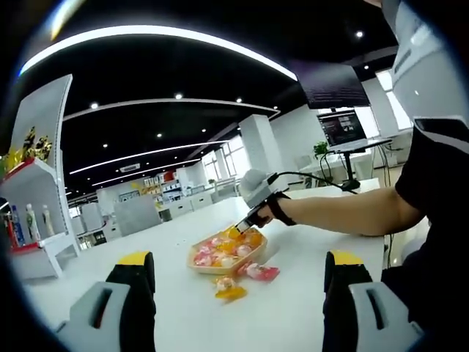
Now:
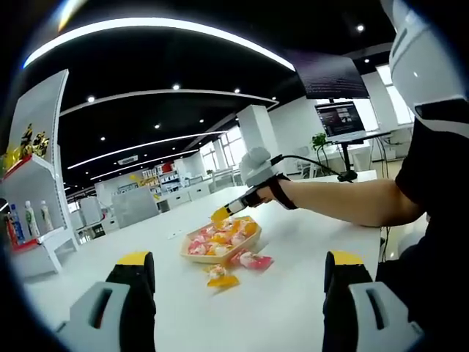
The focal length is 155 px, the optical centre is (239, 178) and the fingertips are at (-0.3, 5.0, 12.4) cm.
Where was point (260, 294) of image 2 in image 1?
[268, 304]
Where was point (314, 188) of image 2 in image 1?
[314, 204]
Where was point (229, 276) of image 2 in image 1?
[237, 287]
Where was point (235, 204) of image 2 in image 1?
[242, 224]
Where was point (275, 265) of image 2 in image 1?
[281, 275]
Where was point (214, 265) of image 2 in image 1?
[221, 276]
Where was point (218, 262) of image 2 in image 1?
[225, 273]
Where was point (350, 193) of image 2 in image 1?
[352, 206]
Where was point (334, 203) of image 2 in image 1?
[336, 217]
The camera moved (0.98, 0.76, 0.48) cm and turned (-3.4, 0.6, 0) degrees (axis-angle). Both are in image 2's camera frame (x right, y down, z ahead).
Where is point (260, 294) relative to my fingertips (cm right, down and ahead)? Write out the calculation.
In image 1: (268, 304)
Lens distortion: too large to triangulate
Estimated depth ≈ 18.0 cm
Right of the camera ≈ 3.1 cm
Down from the camera ≈ 16.9 cm
From the fingertips = (right, down, depth) − fingertips = (3.1, 16.9, 18.0) − (-0.3, 5.0, 12.4) = (3.4, 11.9, 5.6) cm
Between the fingers? no
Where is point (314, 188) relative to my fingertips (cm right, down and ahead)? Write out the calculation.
In image 1: (314, 204)
Lens distortion: small
Without the rotation = (314, 204) rotated by (3.4, -0.6, 0) degrees = (311, 195)
Parallax in y = 195 − 188 = 7 px, too small to triangulate
Estimated depth ≈ 27.7 cm
Right of the camera ≈ 14.5 cm
Down from the camera ≈ 1.8 cm
From the fingertips = (right, down, depth) − fingertips = (14.5, 1.8, 27.7) − (-0.3, 5.0, 12.4) = (14.8, -3.2, 15.3) cm
Between the fingers? no
